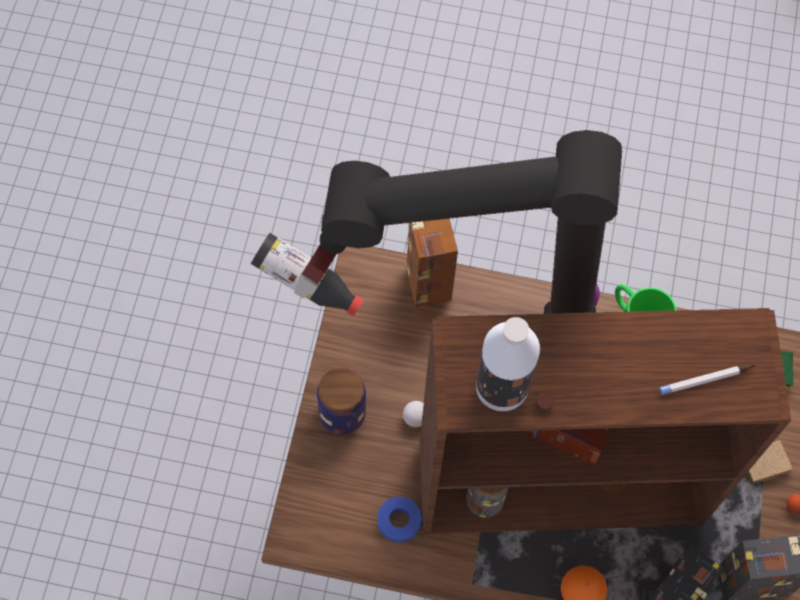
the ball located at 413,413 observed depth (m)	2.30
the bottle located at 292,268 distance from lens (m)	2.13
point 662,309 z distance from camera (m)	2.37
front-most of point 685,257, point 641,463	point 641,463
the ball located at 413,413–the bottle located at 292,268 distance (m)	0.34
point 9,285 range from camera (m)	3.33
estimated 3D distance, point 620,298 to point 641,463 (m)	0.43
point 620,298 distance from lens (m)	2.39
